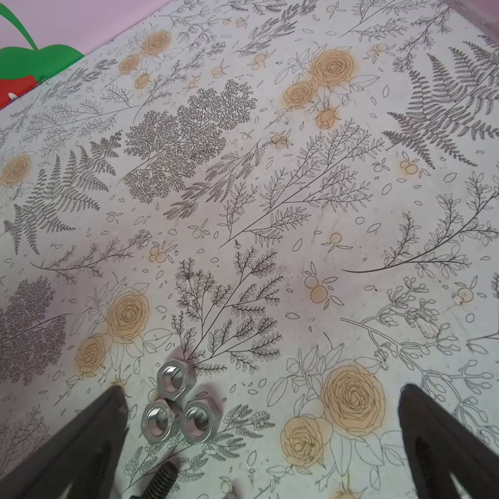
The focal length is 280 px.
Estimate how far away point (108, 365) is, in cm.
22.6
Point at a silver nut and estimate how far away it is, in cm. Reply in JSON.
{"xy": [177, 373], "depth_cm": 20.9}
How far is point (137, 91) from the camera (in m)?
0.324
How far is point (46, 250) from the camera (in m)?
0.279
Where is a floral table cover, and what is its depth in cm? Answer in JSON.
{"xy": [302, 196], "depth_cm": 23.5}
